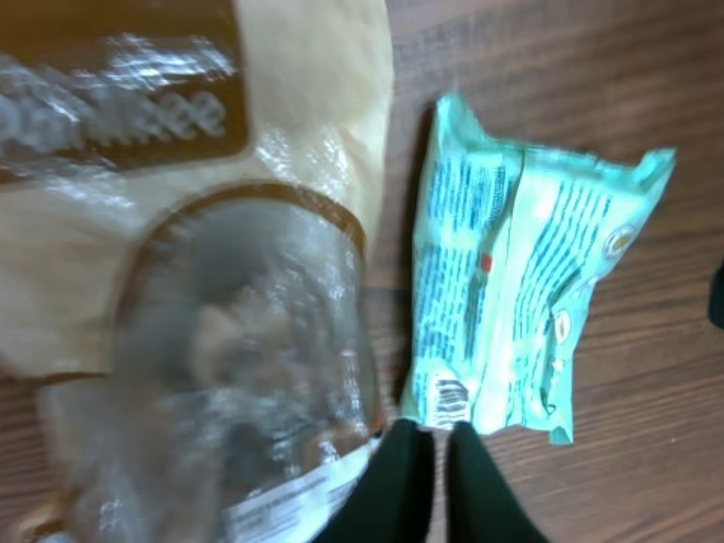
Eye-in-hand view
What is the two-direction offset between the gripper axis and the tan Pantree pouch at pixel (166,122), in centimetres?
6.7cm to the left / 5.2cm up.
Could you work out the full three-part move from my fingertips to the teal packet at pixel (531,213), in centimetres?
3.0cm to the right / 2.4cm up / 6.7cm forward.
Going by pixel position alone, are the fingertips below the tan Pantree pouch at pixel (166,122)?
Yep.
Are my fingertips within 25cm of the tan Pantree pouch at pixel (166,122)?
Yep.
